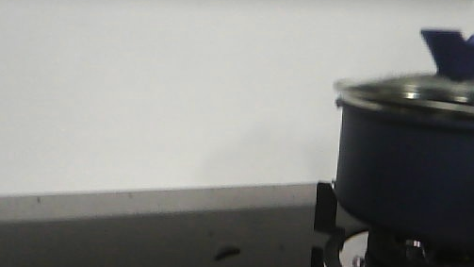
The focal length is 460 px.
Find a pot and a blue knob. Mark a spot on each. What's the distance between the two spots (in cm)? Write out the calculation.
Pot: pixel (428, 174), depth ~ 28.4 cm
Blue knob: pixel (464, 54), depth ~ 30.7 cm
Difference in the image plane ~ 8.5 cm
Depth difference = 30.7 - 28.4 = 2.3 cm
Total distance = sqrt(difference in the image plane**2 + depth difference**2) = sqrt(8.5**2 + 2.3**2) = 8.8 cm
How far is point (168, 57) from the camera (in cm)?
53.8
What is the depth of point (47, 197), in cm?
54.2
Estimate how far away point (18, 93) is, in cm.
51.5
